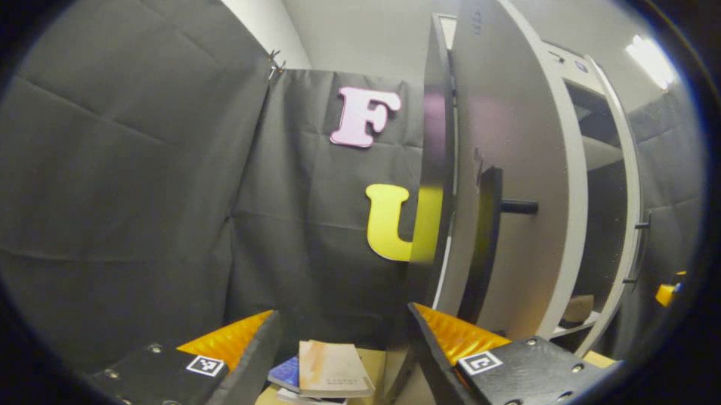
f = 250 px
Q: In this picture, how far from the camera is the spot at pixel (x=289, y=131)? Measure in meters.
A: 0.989
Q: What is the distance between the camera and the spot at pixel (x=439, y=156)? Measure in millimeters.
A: 408
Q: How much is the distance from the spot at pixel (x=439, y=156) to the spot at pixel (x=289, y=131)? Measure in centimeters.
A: 78.3
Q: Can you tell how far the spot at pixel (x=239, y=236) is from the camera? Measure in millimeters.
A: 873
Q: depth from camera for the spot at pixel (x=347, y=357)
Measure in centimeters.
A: 59.5
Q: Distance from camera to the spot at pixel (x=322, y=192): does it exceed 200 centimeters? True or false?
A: false
